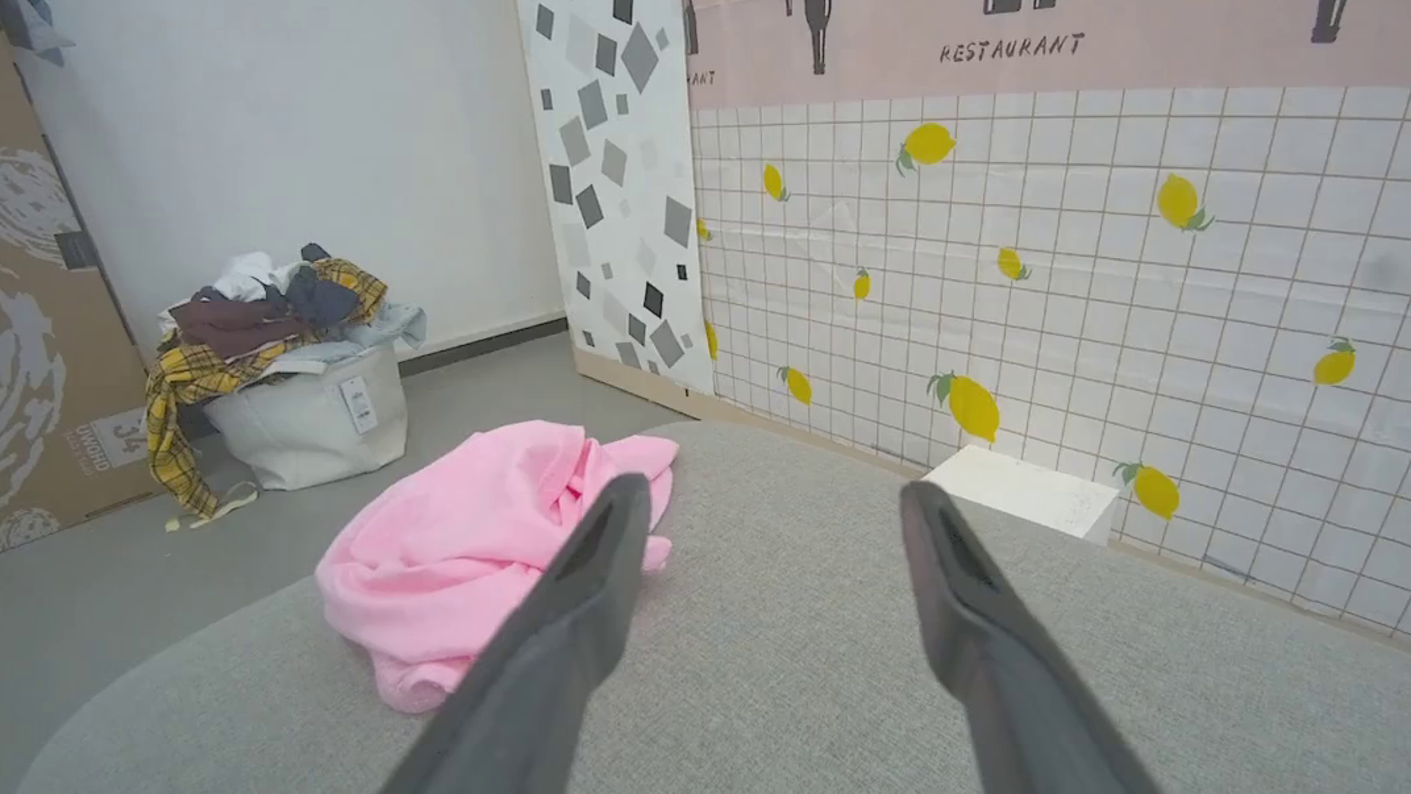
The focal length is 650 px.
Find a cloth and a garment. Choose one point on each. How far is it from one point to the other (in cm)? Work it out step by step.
Cloth: pixel (442, 552), depth ≈ 32.4 cm
Garment: pixel (232, 324), depth ≈ 114.1 cm
Offset in the image plane ≈ 81.6 cm
Depth offset = 114.1 - 32.4 = 81.7 cm
Straight-line distance = sqrt(offset in the image plane^2 + depth offset^2) = sqrt(81.6^2 + 81.7^2) = 115.5 cm
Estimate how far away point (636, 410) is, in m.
1.529
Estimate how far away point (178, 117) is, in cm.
133.1
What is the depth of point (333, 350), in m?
1.242
